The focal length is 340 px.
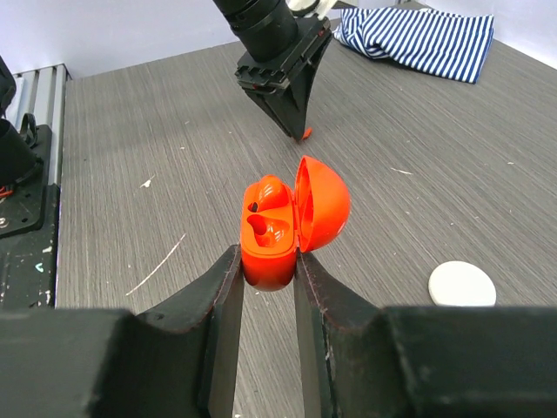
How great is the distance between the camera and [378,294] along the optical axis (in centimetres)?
28.7

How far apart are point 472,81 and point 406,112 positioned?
12.5 cm

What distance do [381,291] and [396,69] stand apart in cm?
38.9

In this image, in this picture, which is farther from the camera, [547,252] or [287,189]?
[547,252]

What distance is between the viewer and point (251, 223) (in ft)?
0.431

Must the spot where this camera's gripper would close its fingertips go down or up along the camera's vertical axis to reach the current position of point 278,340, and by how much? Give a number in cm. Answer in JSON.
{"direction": "down", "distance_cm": 8.2}

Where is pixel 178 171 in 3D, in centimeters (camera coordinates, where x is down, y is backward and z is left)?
(-5.0, -40.7, 11.3)

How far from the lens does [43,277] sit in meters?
0.321

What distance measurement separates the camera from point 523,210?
1.097ft

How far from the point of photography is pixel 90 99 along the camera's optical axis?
0.533 meters

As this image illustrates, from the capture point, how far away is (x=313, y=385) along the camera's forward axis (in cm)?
7.3

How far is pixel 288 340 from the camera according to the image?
0.268m

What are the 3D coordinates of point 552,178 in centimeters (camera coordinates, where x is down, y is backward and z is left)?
(-3.7, -36.0, -29.6)

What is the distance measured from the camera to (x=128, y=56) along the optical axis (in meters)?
0.646

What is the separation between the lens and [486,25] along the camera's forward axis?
561 mm

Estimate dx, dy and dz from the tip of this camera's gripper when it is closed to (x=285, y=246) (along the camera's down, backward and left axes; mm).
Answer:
(-6, 28, -6)

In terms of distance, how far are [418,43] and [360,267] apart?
0.419m

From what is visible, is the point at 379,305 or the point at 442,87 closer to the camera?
the point at 379,305

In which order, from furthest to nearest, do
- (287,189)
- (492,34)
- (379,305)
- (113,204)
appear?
(492,34)
(113,204)
(379,305)
(287,189)

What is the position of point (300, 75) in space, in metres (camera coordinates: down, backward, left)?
(-0.147, -0.364, -0.029)

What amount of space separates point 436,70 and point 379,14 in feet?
0.582

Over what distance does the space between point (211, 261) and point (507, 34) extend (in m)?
0.635

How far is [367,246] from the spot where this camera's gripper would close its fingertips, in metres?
0.193

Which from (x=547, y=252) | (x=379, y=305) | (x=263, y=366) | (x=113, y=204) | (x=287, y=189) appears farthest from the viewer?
(x=113, y=204)

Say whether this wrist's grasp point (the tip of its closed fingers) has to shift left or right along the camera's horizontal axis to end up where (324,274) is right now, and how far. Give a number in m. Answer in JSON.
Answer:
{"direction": "right", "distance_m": 0.018}

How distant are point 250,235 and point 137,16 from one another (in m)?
0.643

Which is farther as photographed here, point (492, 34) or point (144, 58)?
point (144, 58)
